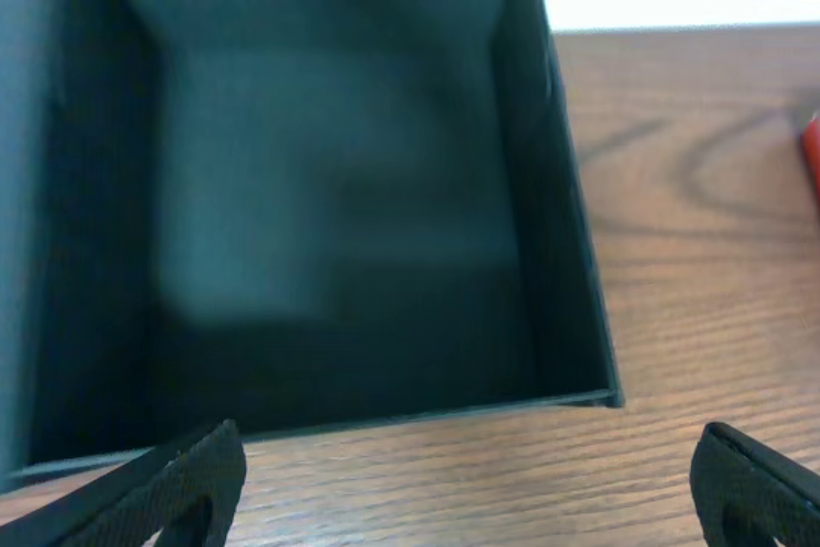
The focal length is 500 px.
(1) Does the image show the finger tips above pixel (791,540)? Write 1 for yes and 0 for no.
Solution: 1
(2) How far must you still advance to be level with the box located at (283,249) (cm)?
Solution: Roughly 14.7 cm
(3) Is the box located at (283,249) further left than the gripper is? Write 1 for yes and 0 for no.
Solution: 1
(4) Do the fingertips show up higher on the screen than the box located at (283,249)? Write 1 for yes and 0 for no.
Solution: 0
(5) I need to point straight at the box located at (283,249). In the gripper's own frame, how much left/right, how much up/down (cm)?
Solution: 8.7 cm to the left, 2.2 cm down
